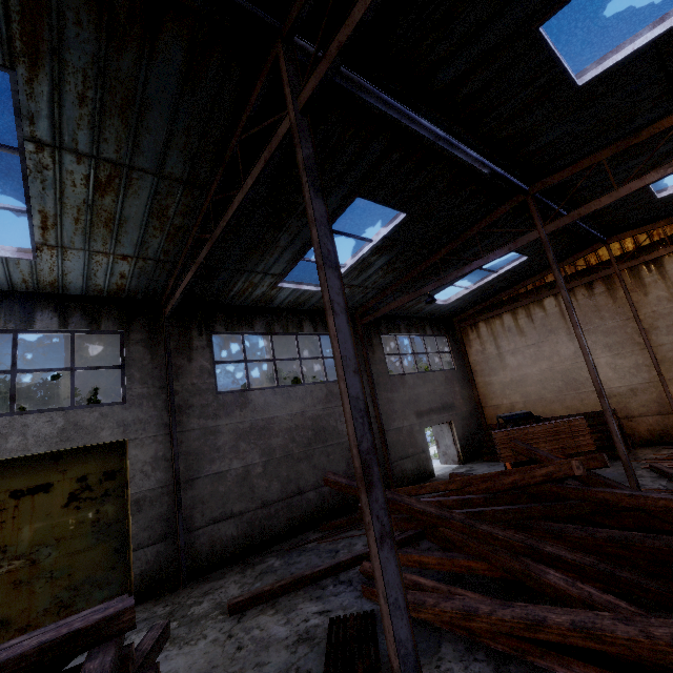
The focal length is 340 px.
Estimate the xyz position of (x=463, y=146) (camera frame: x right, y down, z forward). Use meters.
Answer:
(2.84, -4.25, 7.54)

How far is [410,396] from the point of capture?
52.7ft

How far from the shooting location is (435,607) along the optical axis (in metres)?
5.03

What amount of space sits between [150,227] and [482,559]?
9.36 metres

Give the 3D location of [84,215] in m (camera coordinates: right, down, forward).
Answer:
(-5.09, -2.45, 6.80)

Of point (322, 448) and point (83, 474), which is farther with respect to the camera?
point (322, 448)

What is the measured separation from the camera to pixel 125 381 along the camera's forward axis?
927 cm

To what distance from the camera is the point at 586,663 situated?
12.6 ft

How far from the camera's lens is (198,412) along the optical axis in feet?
33.2

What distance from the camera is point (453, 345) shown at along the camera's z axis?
19.7m

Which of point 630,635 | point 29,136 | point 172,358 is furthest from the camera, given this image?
point 172,358

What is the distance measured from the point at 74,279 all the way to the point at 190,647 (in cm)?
847

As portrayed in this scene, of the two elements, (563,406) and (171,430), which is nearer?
(171,430)

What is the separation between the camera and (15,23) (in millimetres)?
4004

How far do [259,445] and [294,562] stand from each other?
3.49m

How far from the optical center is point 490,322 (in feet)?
61.7

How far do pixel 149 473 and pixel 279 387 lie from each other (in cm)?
465

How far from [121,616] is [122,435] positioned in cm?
635

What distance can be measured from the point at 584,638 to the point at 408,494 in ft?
18.7

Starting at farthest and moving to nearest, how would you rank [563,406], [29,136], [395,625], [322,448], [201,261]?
1. [563,406]
2. [322,448]
3. [201,261]
4. [29,136]
5. [395,625]

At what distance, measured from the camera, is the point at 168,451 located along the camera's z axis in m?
9.37

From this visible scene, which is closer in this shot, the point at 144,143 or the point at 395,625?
the point at 395,625

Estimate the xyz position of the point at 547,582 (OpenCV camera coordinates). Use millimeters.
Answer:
(2910, 3389, 4645)
